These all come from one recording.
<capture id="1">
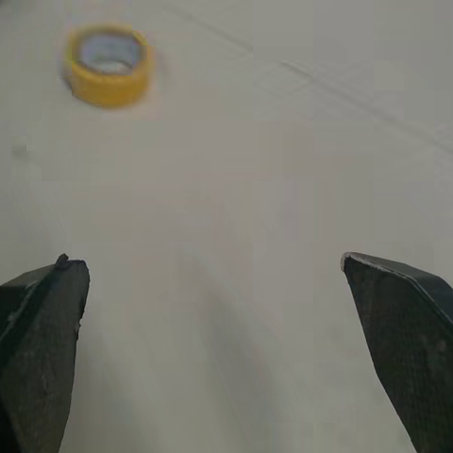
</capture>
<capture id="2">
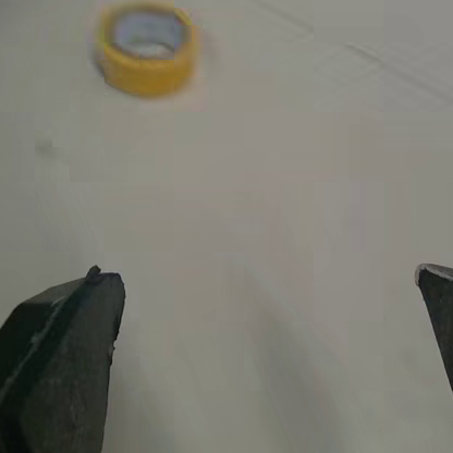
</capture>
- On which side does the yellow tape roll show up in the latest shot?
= left
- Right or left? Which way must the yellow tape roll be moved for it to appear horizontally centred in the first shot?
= right
